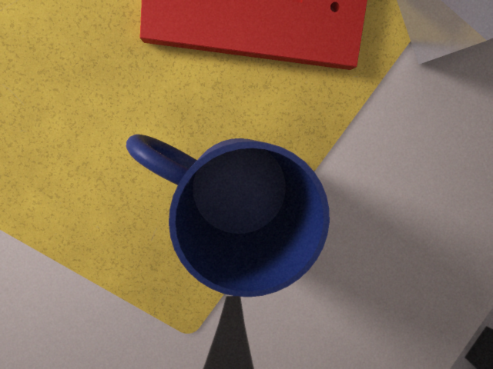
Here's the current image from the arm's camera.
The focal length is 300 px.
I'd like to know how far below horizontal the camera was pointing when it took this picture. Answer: 79 deg
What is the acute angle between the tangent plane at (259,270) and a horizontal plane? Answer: 90 deg
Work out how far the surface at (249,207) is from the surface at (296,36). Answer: 12.4 centimeters
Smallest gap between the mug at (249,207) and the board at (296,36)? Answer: 5.7 centimeters
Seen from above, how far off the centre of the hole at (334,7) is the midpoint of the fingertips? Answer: 15.5 centimeters
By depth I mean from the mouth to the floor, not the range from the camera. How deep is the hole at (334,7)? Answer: 0.8 centimeters
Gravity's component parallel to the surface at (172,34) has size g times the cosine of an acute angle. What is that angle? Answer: 90 deg
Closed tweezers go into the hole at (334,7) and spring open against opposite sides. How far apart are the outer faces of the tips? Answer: 0.6 centimeters
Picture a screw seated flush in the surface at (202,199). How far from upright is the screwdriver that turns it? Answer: 0 deg
